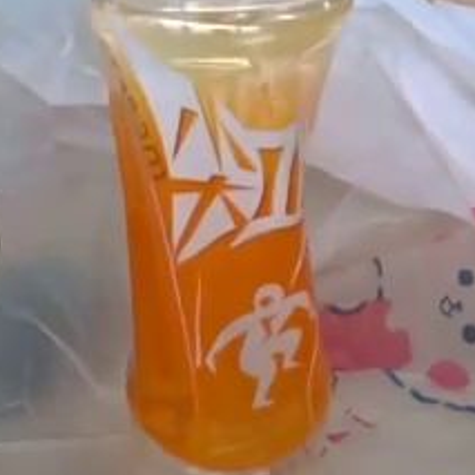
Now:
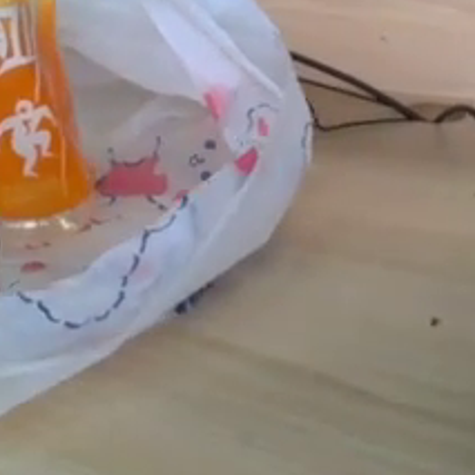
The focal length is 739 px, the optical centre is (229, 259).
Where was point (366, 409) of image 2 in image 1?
out of view
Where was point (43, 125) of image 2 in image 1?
[293, 321]
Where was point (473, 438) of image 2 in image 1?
out of view
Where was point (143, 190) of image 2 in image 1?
[377, 361]
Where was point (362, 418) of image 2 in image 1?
out of view
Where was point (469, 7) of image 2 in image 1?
out of view
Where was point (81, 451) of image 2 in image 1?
out of view
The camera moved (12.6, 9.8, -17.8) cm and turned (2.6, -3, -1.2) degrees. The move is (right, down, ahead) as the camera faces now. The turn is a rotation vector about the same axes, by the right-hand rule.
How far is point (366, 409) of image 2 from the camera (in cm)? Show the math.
Same point in image 1: out of view, so can't triangulate
Depth: about 29.4 cm
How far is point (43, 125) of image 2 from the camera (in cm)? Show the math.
Same point in image 1: (293, 321)
Lens distortion: small
Without the rotation = (293, 321) rotated by (-2.6, 3, 1.2) degrees = (331, 357)
Parallax in x = 331 - 43 = 288 px
Pixels from centre = 331 - 229 = 102 px
Depth = (focal length * move right - pixels from centre * move ahead) / parallax = (739 * 12.6 - 102 * (-17.8)) / 288 = (9311.4 - (-1815.6)) / 288 = 11127 / 288 = 38.6 cm
